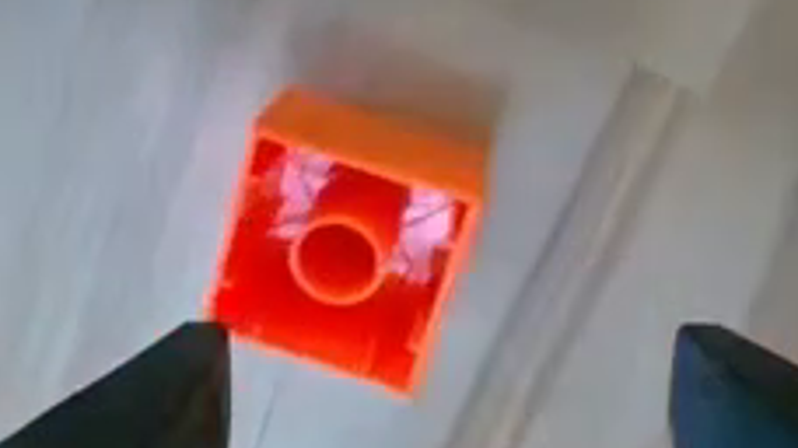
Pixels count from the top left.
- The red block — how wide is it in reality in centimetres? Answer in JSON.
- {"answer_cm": 3.3}
